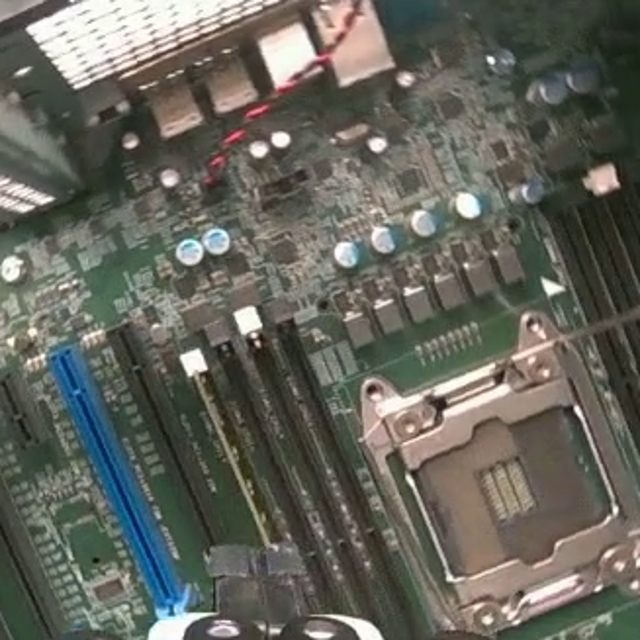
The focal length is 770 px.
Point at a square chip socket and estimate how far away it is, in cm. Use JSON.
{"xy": [503, 482], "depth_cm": 25.4}
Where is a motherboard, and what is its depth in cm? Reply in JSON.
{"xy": [408, 335], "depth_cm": 25.2}
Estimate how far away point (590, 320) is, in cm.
24.8
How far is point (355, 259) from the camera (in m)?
0.241
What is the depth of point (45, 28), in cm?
16.1
